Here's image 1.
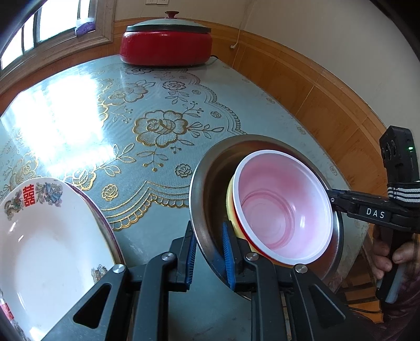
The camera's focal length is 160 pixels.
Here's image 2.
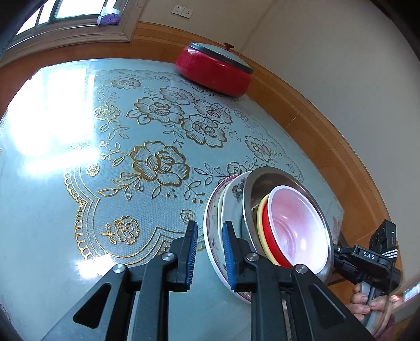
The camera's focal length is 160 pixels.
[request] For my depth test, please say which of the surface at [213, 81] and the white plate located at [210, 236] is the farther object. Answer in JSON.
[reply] {"estimate": "surface at [213, 81]"}
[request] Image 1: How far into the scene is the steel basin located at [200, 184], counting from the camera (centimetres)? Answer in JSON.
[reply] {"estimate_cm": 12.8}
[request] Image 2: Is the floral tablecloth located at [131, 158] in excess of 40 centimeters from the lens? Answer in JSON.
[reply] {"estimate": false}
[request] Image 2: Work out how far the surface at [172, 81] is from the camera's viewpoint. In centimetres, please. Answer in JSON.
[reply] {"estimate_cm": 45.9}
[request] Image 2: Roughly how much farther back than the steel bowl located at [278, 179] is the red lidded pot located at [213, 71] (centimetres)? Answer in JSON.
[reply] {"estimate_cm": 25.4}
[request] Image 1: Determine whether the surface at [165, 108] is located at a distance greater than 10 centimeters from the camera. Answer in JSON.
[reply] {"estimate": true}
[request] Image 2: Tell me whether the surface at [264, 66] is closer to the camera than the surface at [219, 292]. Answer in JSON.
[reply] {"estimate": false}
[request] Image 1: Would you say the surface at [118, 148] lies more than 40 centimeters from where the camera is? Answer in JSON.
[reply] {"estimate": false}
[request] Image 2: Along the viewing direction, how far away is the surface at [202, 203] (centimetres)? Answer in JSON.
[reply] {"estimate_cm": 22.9}
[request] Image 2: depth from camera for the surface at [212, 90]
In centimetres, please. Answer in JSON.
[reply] {"estimate_cm": 55.9}
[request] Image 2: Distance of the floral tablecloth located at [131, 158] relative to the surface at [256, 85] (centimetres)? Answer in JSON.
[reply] {"estimate_cm": 157.2}
